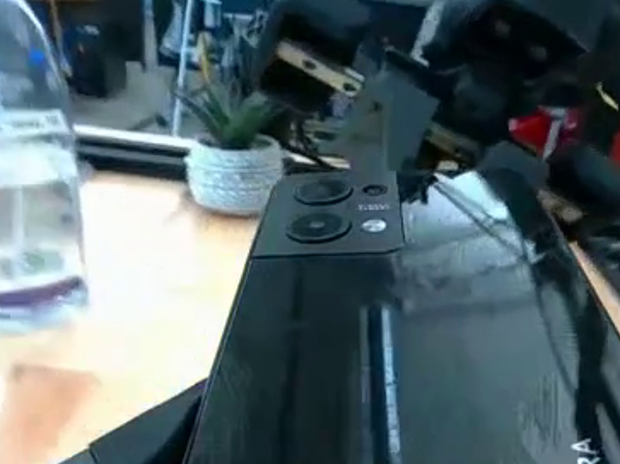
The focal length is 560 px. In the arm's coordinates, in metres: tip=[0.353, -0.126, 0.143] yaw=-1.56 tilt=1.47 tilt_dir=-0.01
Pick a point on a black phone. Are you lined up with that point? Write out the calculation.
Black phone: pixel (409, 403)
Spot straight below the gripper: (414, 402)
Gap right in the picture ≈ -0.003 m
Gap up in the picture ≈ -0.012 m
Picture right, in the arm's axes = (cos(yaw), sin(yaw)) = (cos(-1.56), sin(-1.56)) = (0.011, -1.000)
Picture up, in the arm's axes = (-sin(yaw), cos(yaw)) = (1.000, 0.011)
Move = gap right * picture right + gap up * picture up = -0.003 * (0.011, -1.000) + (-0.012) * (1.000, 0.011) = (-0.012, 0.003) m
New position = tip + move = (0.353, -0.126) + (-0.012, 0.003) = (0.341, -0.123) m
Length of the move = sqrt((-0.012)^2 + 0.003^2) = 0.012 m
Lined up (within 0.02 m)? 0.012 < 0.02, so yes
